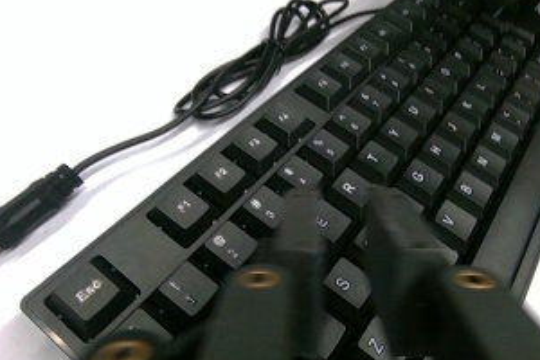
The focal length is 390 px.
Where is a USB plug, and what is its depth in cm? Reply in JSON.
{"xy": [6, 224], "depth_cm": 13.3}
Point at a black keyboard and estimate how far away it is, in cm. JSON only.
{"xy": [438, 110], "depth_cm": 18.6}
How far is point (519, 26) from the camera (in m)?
0.24
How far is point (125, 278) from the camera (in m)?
0.12
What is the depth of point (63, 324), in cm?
11.2
